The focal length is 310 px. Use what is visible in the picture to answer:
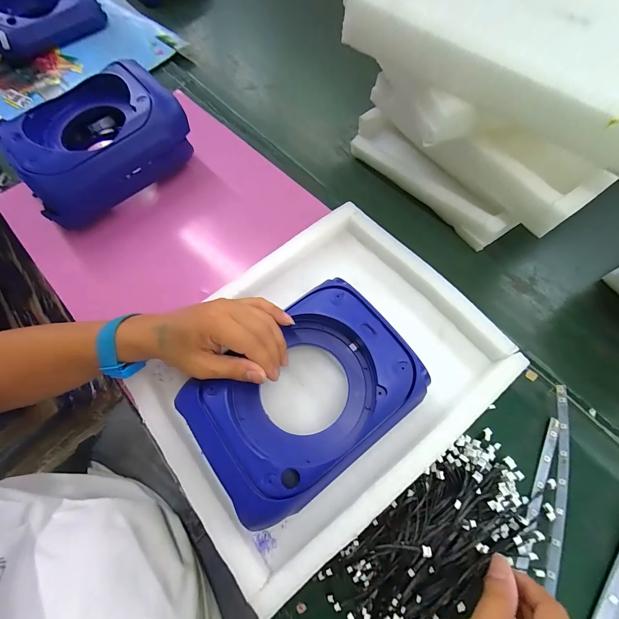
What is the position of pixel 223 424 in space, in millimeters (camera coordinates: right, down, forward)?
(-81, 109, 289)

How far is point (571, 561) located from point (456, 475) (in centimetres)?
13.7

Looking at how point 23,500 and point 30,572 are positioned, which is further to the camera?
point 23,500

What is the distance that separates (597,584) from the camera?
0.955ft

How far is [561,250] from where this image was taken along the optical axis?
48.1 centimetres

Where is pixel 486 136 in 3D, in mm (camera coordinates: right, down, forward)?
(222, -217, 382)

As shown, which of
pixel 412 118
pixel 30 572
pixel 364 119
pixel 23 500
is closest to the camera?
pixel 30 572

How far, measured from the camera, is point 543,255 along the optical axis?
0.492 metres

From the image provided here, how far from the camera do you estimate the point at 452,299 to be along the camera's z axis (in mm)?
353

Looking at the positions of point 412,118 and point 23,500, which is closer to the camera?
point 23,500

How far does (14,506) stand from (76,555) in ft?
0.252

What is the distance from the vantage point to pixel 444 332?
36.4cm

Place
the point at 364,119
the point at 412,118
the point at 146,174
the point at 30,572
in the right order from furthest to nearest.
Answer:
the point at 364,119 > the point at 146,174 > the point at 412,118 > the point at 30,572

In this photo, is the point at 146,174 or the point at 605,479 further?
the point at 146,174

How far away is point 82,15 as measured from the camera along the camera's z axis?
0.717 metres

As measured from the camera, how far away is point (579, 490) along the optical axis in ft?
1.073

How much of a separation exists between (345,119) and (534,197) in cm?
38.1

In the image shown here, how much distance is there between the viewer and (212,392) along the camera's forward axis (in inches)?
11.78

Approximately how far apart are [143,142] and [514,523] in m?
0.630

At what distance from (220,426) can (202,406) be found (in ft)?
0.093

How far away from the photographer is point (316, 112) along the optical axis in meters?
0.604

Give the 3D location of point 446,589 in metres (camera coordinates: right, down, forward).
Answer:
(0.127, 0.259, 0.282)

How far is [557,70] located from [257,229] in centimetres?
51.2
